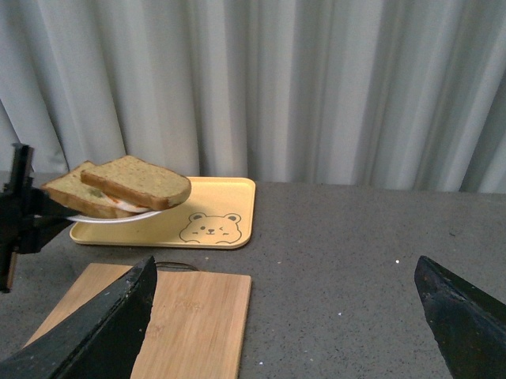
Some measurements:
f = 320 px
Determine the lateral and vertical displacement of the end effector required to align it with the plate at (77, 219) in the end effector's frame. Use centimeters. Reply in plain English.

To line the gripper up with the plate at (77, 219) in its own frame, it should move 23.5cm to the left and 16.1cm down.

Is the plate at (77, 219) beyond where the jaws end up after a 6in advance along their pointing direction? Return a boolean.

True

